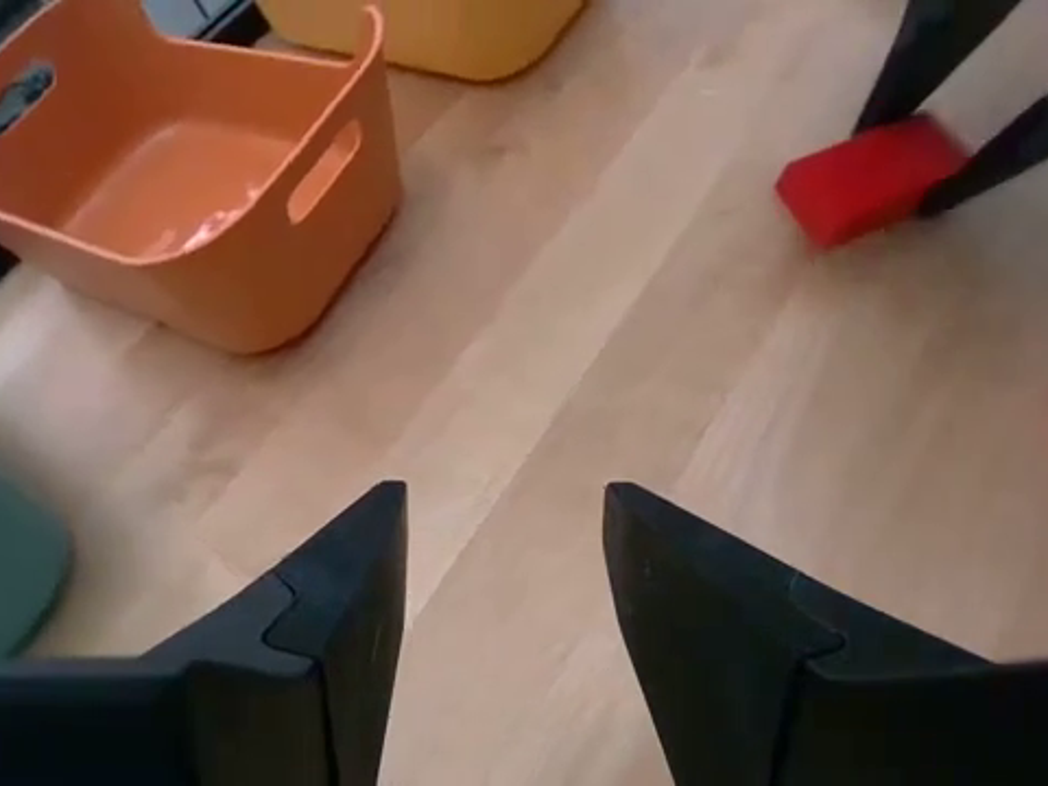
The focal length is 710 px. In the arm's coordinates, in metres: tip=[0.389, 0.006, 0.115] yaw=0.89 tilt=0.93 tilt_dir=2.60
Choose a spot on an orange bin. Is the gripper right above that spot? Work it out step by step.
Orange bin: pixel (171, 184)
Where the gripper would land: (543, 682)
Error right in the picture ≈ -0.176 m
Error up in the picture ≈ 0.256 m
Picture right, in the arm's axes = (cos(yaw), sin(yaw)) = (cos(0.89), sin(0.89)) = (0.629, 0.777)
Picture up, in the arm's axes = (-sin(yaw), cos(yaw)) = (-0.777, 0.629)
Move = error right × picture right + error up × picture up = -0.176 × (0.629, 0.777) + 0.256 × (-0.777, 0.629) = (-0.310, 0.024) m
Target = tip + move = (0.389, 0.006) + (-0.310, 0.024) = (0.079, 0.030) m
Length of the move = √((-0.310)² + 0.024²) = 0.311 m
Lined up (within 0.02 m)? 0.311 ≥ 0.02, so no
